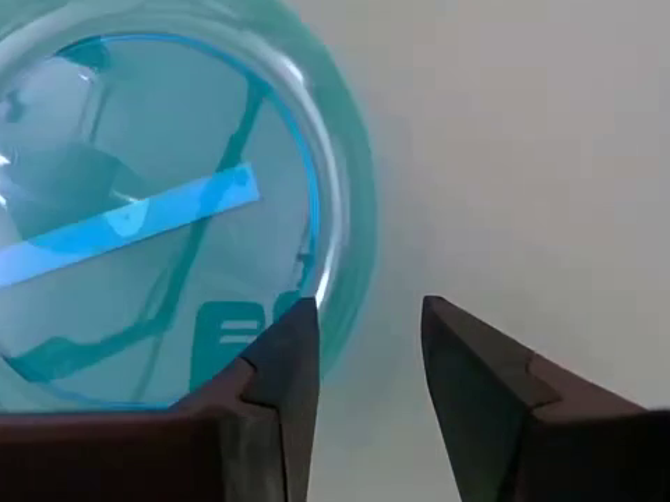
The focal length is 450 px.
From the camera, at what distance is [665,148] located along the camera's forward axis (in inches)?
5.93

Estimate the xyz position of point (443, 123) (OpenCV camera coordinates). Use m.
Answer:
(0.035, -0.042, 0.152)

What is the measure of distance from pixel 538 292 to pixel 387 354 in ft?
0.171

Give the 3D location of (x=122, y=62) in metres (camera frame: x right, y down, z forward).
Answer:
(-0.073, -0.065, 0.153)

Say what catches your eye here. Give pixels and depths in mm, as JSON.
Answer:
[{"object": "cyan plate", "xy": [117, 215], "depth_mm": 150}]

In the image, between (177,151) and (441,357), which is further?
(177,151)

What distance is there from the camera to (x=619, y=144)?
151 millimetres

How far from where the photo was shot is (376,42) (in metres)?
0.155

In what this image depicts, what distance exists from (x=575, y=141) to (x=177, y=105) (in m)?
0.132

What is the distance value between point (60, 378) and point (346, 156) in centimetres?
11.9

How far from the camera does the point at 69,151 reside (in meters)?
0.150

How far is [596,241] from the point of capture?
0.149 m

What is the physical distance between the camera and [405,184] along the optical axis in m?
0.151

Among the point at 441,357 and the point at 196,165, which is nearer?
the point at 441,357

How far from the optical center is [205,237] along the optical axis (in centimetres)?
14.9

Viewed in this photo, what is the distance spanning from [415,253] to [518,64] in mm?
71

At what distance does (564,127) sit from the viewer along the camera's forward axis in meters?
0.151
